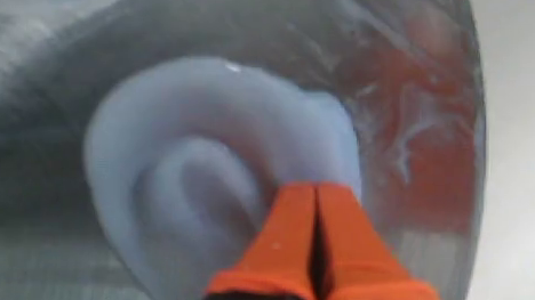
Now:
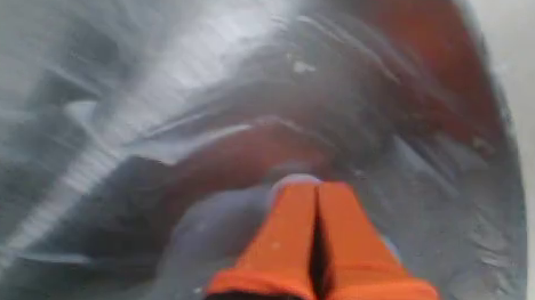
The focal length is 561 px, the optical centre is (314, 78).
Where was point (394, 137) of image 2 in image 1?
out of view
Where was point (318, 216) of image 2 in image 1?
on the gripper
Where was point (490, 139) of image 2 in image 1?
out of view
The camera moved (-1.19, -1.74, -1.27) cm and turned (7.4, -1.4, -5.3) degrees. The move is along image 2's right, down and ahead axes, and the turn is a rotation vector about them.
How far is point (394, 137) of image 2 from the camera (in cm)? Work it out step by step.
Match in image 1: out of view, so can't triangulate
Depth by eye ≈ 12.9 cm
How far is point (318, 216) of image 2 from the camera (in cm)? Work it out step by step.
Match in image 1: it moves with the camera, so can't triangulate
Depth by eye ≈ 10.1 cm
